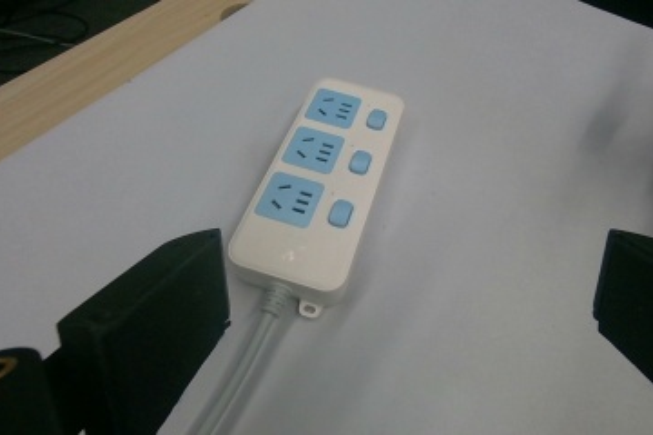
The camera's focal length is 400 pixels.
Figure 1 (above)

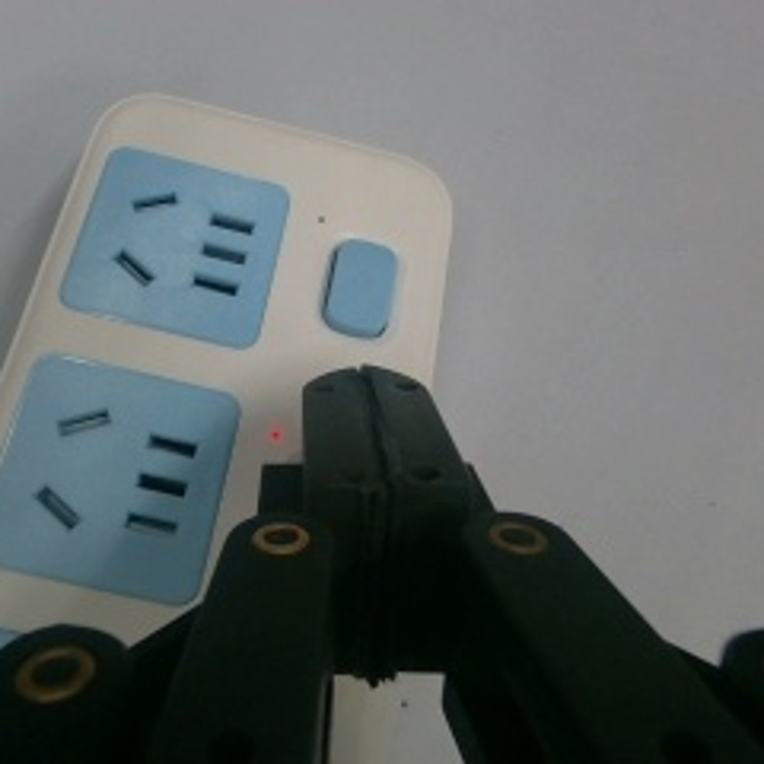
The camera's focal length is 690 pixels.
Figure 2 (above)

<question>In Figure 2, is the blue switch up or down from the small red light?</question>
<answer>up</answer>
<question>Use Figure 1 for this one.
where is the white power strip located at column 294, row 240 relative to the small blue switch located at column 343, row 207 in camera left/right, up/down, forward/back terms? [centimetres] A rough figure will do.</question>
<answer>left 3, down 2, back 1</answer>
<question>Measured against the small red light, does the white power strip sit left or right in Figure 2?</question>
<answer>left</answer>
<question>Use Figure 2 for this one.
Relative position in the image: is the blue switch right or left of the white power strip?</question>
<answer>right</answer>
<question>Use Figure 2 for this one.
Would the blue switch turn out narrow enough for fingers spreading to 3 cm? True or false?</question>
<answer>True</answer>
